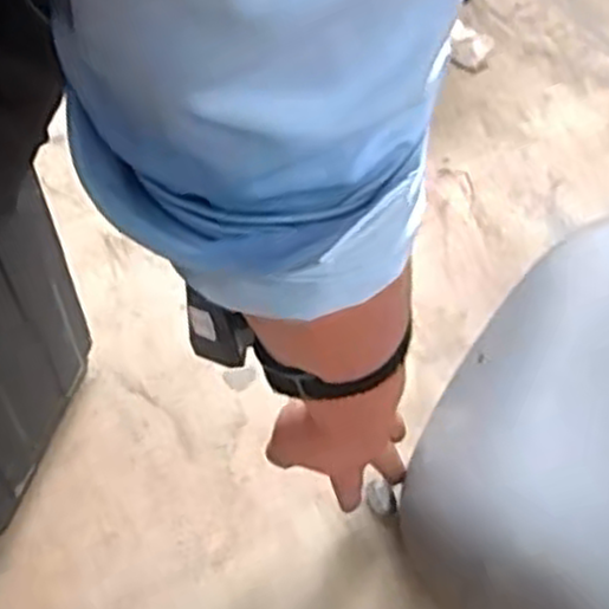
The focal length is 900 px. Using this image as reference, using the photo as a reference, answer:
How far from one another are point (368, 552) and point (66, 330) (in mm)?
293

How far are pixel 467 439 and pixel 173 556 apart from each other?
239mm

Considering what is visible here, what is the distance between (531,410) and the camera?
0.649 m

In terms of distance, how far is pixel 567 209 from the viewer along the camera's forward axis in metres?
0.884

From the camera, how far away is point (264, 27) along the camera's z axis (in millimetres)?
209

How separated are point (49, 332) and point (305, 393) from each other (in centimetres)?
30.9

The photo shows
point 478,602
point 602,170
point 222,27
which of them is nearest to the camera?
point 222,27

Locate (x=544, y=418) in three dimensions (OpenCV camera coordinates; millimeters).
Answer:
(171, 82, 644)

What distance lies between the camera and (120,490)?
2.320 feet

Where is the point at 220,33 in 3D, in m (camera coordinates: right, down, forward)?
(-0.019, -0.062, 0.207)

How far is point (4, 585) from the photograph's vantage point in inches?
25.81

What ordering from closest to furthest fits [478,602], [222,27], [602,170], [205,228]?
[222,27], [205,228], [478,602], [602,170]

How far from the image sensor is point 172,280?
2.707ft

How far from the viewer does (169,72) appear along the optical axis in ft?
0.720

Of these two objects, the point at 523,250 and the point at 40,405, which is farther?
the point at 523,250

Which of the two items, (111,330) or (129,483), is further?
(111,330)

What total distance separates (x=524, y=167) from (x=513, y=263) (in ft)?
0.393

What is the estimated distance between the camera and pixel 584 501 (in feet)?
2.032

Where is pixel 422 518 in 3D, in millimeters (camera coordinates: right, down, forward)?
(87, 160, 663)

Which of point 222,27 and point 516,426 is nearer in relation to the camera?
point 222,27

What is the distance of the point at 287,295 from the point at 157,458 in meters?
0.443

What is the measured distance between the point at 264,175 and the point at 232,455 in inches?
19.56

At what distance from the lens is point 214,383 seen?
760 mm
